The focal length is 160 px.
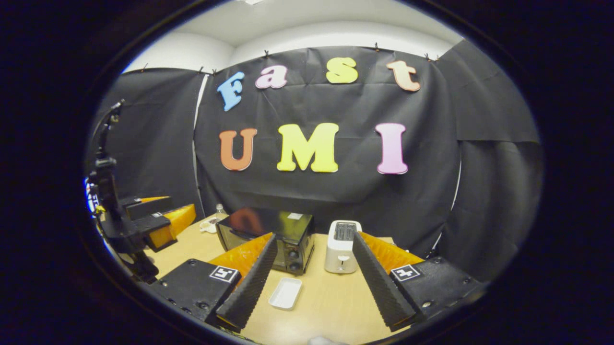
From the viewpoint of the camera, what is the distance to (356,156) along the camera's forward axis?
0.755 meters

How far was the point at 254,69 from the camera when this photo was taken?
2.800 feet

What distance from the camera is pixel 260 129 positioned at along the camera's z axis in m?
0.891

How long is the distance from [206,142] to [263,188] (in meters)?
0.692

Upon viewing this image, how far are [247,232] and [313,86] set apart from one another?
36.23 inches

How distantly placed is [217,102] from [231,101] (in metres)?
0.186

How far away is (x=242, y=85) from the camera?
88.8 cm

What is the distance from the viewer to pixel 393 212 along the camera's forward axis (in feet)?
2.360

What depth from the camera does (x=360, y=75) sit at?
0.704 metres

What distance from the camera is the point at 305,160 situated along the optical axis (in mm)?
849

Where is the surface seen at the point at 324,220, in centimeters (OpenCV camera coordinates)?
(8.4, 27.9, 82.3)

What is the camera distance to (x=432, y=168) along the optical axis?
2.085 ft

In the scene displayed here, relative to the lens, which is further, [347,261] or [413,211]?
[413,211]

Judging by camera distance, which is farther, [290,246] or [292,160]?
[292,160]

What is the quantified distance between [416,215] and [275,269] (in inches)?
30.46

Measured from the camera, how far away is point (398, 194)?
70.5cm

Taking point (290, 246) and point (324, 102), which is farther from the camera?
point (324, 102)

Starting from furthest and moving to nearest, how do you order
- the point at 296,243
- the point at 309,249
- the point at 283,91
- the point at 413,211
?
the point at 283,91
the point at 413,211
the point at 309,249
the point at 296,243

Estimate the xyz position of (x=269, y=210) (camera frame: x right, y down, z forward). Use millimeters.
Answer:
(-181, 177, 662)

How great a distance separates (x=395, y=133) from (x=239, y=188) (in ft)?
3.375

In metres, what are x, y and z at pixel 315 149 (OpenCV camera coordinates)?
(0.032, -0.167, 0.823)

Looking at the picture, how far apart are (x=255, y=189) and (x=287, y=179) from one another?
23.1 cm

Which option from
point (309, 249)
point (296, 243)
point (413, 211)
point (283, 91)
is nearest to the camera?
point (296, 243)
